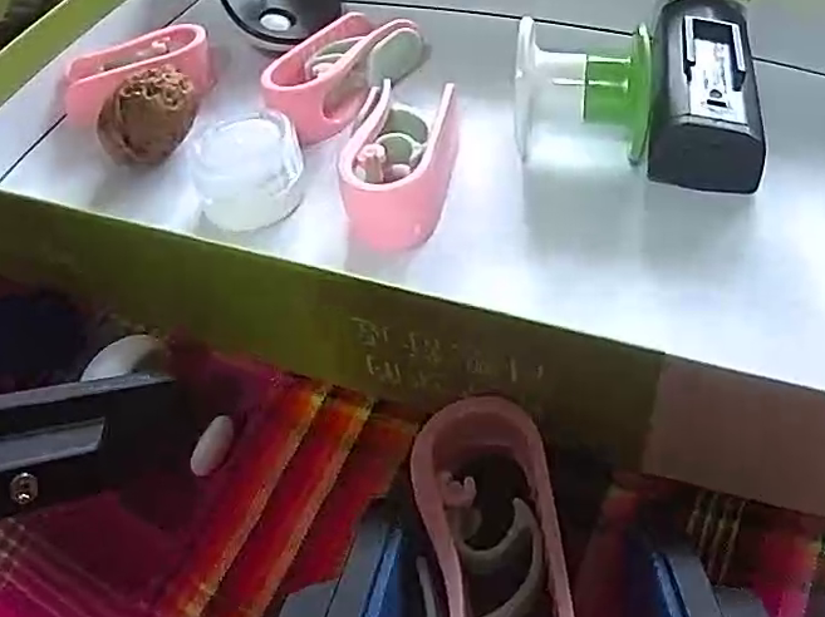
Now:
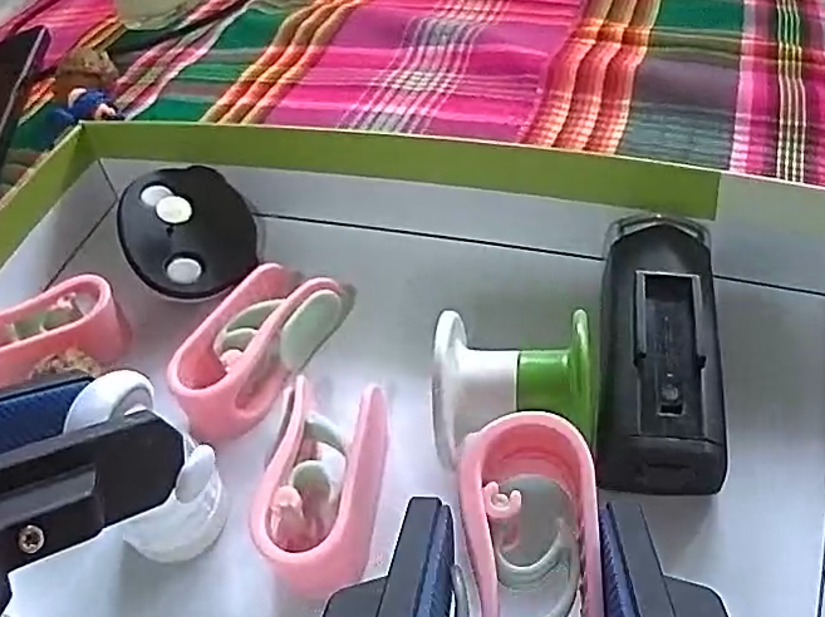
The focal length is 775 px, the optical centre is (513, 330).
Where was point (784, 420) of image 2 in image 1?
[812, 156]
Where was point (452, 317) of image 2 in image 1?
[532, 18]
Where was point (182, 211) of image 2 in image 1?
out of view
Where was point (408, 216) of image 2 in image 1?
out of view
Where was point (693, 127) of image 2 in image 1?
out of view
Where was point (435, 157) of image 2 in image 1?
out of view
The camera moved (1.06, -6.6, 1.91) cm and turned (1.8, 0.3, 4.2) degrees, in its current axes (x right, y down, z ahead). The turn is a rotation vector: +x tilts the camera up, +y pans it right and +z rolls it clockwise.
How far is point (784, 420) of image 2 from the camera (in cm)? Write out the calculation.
In image 1: (812, 156)
Lens distortion: too large to triangulate
Estimated depth: about 17.0 cm
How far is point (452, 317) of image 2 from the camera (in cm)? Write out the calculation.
In image 1: (532, 18)
Lens distortion: too large to triangulate
Estimated depth: about 15.6 cm
